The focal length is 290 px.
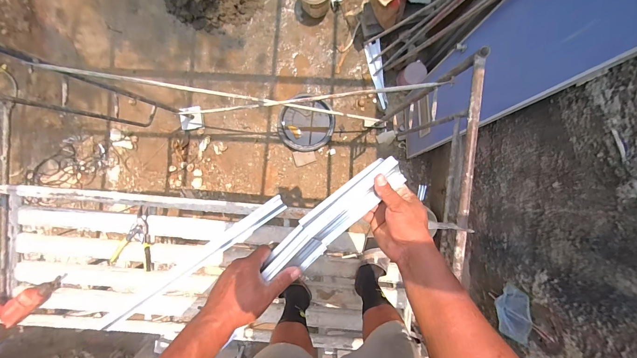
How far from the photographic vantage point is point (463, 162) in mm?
1067

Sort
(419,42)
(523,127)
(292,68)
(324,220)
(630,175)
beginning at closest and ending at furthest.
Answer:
1. (324,220)
2. (630,175)
3. (523,127)
4. (419,42)
5. (292,68)

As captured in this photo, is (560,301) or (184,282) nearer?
(184,282)

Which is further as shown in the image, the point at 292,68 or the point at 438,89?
the point at 292,68

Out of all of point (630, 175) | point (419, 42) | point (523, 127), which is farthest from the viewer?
point (419, 42)

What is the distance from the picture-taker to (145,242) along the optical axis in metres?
1.046

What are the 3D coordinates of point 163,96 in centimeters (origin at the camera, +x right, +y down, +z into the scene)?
(-135.9, -72.1, 251.3)

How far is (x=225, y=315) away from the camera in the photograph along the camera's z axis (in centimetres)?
37.2

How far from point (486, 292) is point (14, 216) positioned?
240.6 centimetres

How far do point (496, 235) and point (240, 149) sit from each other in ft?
7.082

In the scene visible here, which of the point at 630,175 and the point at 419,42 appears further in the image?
the point at 419,42

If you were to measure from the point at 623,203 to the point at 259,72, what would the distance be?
250.9 cm

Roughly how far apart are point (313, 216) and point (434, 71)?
2.180 metres

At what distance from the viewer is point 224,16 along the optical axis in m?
2.436

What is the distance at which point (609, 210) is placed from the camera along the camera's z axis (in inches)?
42.70

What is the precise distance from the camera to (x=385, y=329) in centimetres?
66.9

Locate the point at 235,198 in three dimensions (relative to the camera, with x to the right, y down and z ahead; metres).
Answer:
(-0.789, 0.189, 2.734)

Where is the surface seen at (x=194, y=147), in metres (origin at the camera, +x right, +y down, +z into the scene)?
(-1.148, -0.295, 2.647)

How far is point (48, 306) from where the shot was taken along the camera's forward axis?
103.8 cm

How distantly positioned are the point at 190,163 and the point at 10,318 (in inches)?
70.39

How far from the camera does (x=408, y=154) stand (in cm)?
264.4

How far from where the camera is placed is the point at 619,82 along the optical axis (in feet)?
3.331

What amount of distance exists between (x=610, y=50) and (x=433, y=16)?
114.7 cm
